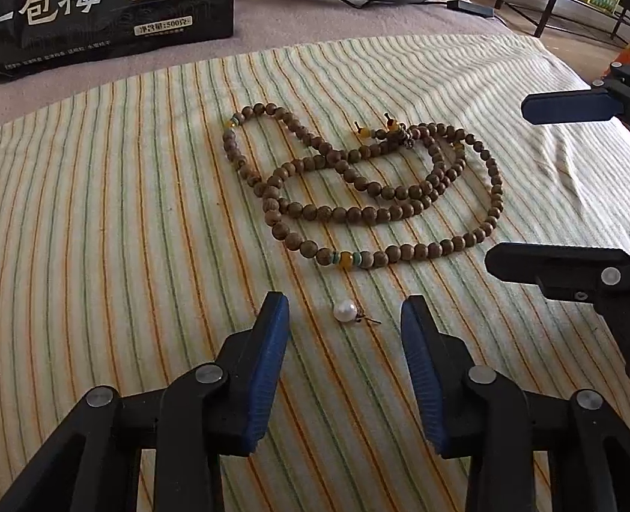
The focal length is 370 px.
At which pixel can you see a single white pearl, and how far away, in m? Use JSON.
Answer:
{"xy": [344, 310], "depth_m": 0.135}

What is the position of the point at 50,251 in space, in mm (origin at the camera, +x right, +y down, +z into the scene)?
(-118, 2, 134)

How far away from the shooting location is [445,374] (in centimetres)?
7.5

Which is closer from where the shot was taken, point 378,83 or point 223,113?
point 223,113

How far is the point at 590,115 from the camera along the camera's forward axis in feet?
0.480

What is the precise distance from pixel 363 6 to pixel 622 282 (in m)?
0.353

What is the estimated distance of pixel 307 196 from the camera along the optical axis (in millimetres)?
164

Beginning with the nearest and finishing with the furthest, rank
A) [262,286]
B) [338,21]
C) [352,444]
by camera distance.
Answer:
1. [352,444]
2. [262,286]
3. [338,21]

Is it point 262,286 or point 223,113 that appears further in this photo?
point 223,113

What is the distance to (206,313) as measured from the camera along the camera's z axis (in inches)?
5.15

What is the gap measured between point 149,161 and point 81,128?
0.198 ft

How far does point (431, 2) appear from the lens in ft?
1.132

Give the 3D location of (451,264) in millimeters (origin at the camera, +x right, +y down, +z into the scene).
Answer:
(59, 4, 153)

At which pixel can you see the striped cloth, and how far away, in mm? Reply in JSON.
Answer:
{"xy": [99, 252], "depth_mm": 137}

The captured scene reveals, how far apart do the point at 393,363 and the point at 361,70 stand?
19.5cm

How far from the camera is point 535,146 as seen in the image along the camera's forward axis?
0.676ft

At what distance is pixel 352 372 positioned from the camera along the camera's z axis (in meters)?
0.125

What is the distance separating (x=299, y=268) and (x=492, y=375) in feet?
0.292

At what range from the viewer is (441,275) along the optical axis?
0.149 m
